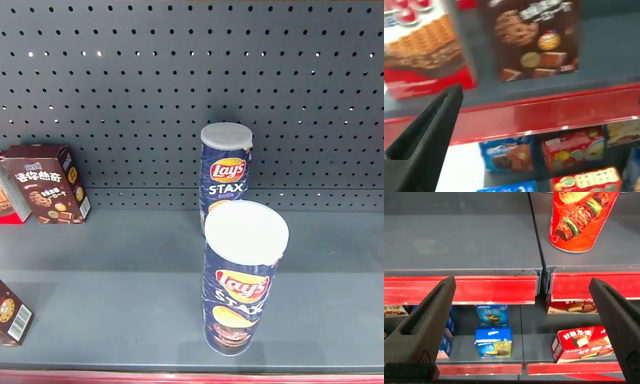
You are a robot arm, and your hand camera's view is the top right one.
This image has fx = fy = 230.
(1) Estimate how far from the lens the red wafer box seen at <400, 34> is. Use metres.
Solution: About 0.216 m
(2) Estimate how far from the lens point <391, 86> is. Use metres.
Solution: About 0.256 m
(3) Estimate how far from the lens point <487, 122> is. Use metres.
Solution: About 0.248 m
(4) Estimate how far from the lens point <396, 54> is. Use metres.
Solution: About 0.230 m
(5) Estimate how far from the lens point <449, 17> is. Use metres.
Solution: About 0.210 m
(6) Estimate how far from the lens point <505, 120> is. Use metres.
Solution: About 0.247 m
